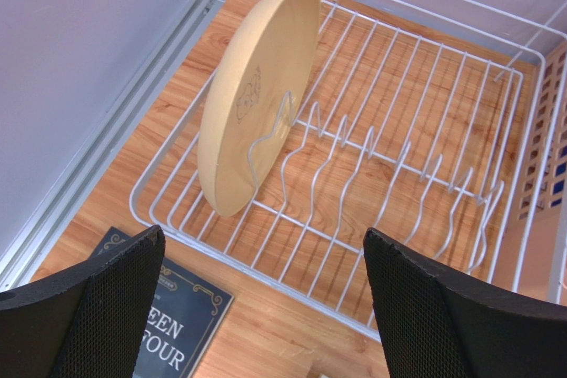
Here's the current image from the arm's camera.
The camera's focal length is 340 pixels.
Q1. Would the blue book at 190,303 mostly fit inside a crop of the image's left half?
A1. yes

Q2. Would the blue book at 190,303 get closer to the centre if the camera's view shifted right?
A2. no

